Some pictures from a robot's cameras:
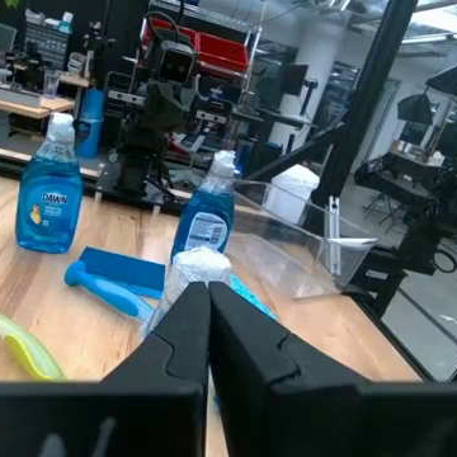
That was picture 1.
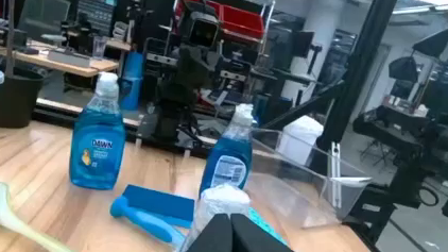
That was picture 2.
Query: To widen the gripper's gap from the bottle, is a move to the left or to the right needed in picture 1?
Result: Right.
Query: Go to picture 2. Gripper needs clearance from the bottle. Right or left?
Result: Right.
